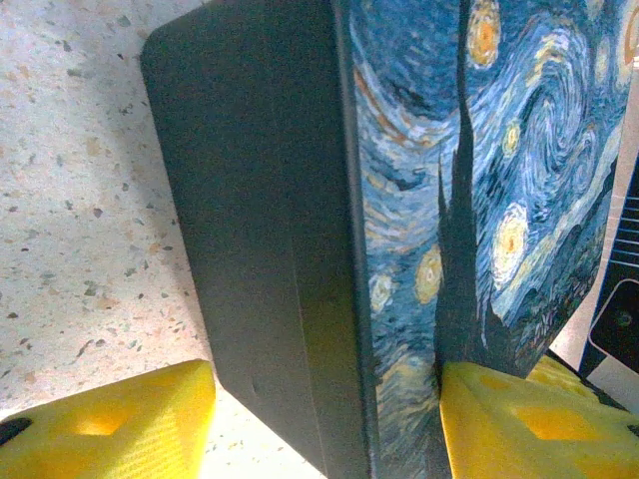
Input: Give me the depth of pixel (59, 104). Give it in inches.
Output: 3.6 in
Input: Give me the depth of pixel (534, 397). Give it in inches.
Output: 2.8 in
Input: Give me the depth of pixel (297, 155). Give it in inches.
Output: 2.5 in
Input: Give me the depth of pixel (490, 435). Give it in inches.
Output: 2.6 in
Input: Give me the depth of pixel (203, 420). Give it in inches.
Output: 3.5 in
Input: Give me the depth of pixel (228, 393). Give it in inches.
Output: 5.6 in
